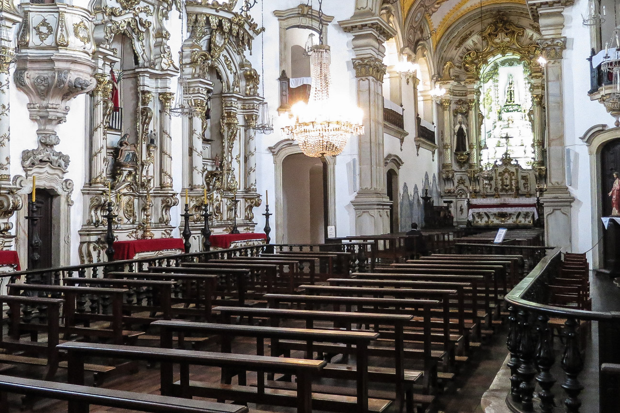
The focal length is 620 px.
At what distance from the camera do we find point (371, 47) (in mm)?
16488

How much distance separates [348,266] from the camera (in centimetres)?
1021

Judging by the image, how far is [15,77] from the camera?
9.18 m

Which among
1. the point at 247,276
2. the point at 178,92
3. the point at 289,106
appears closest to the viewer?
the point at 247,276

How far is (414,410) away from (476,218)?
62.3 feet

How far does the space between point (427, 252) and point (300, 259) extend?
679cm

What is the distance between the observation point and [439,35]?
24823mm

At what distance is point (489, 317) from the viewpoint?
6556mm

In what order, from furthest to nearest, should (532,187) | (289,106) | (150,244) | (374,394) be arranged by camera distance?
(532,187)
(289,106)
(150,244)
(374,394)

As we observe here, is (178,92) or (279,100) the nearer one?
(178,92)

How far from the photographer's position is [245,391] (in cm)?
341

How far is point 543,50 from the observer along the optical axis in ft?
49.5

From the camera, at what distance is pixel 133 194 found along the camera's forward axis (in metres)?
11.7

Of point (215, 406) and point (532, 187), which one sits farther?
point (532, 187)

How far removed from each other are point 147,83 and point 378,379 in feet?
31.4

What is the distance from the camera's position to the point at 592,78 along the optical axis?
14.3 meters

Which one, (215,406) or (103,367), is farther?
(103,367)

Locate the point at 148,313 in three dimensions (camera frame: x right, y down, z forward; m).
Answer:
(-1.87, 1.23, 7.23)

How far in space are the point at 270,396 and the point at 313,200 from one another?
1675cm

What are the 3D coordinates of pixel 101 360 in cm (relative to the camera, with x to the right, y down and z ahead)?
(-181, 133, 545)

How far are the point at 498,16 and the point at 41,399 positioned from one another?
80.1 feet

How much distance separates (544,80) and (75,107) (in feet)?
63.6

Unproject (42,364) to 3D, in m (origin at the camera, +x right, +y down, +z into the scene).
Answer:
(-2.12, 1.24, 4.96)
